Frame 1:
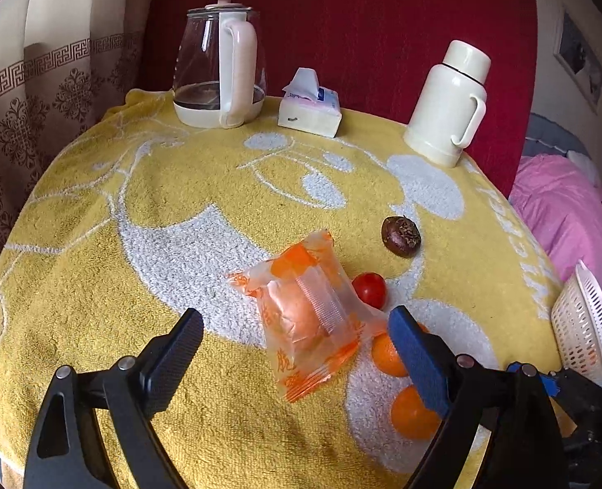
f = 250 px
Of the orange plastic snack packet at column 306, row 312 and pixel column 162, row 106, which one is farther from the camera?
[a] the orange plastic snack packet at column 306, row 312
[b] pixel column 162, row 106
[b]
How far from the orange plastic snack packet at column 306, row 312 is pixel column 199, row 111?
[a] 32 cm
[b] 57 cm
[a]
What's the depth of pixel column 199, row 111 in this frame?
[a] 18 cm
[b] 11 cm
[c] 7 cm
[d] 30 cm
[d]
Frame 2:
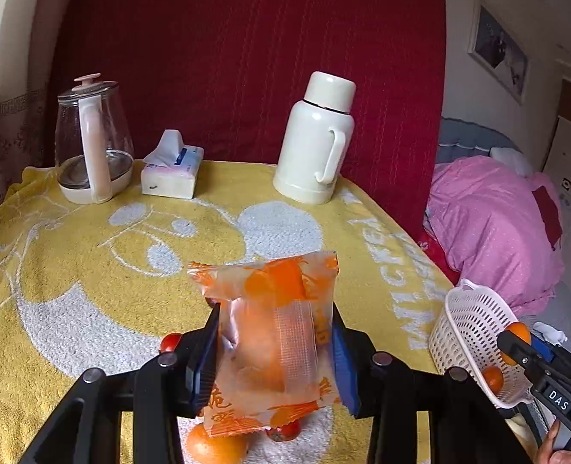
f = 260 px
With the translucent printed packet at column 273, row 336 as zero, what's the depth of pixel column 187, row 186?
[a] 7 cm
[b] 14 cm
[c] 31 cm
[c]
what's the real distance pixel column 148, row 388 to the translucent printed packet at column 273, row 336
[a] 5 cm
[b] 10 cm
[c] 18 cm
[a]
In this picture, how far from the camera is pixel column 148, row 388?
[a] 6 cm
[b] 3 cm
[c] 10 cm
[a]
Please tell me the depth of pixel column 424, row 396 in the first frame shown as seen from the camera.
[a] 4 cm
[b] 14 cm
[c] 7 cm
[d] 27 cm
[c]
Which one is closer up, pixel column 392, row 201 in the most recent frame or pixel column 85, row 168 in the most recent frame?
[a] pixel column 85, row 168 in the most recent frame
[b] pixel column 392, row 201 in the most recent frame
[a]
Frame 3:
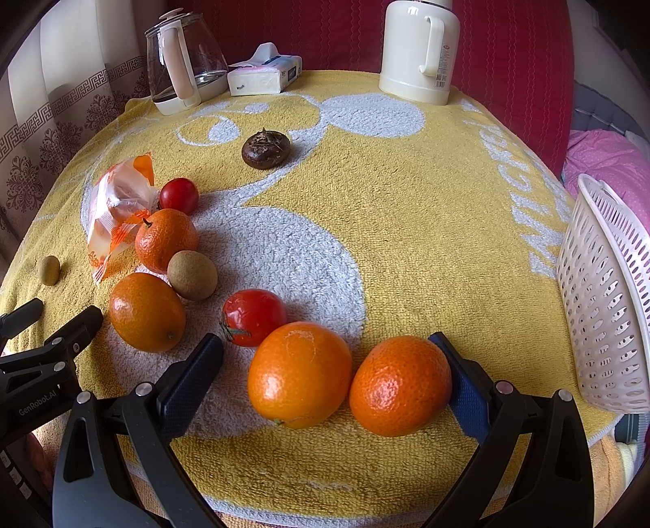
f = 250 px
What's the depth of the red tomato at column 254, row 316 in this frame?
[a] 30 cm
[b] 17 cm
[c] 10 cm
[c]
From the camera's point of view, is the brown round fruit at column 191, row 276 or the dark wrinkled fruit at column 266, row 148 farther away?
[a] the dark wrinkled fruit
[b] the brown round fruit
[a]
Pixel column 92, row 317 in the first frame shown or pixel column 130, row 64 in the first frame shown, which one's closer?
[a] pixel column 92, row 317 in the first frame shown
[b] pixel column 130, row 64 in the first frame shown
[a]
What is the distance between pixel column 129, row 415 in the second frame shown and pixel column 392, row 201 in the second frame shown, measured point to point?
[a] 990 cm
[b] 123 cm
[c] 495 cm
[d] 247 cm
[b]
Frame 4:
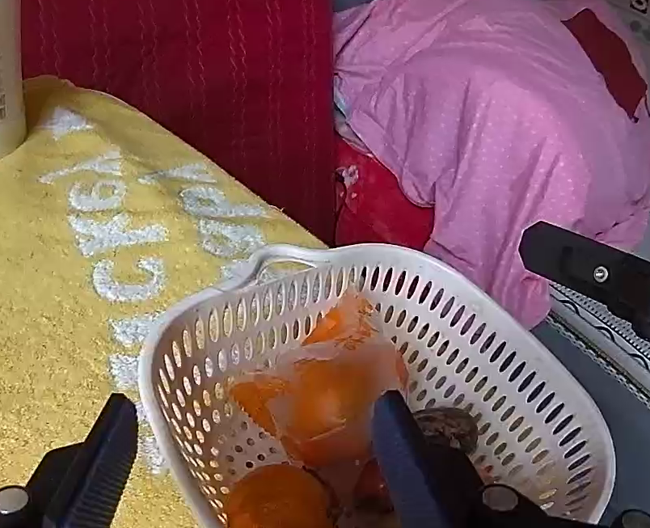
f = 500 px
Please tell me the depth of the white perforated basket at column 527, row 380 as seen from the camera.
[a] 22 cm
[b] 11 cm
[a]
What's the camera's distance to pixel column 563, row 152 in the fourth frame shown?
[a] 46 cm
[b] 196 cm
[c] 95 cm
[c]
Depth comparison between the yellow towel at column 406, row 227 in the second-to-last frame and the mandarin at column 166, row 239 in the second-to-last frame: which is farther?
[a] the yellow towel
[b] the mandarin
[a]
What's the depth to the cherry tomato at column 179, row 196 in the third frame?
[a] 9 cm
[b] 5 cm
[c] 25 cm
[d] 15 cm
[d]
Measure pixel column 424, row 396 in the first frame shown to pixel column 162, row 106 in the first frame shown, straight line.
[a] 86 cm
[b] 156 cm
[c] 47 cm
[c]
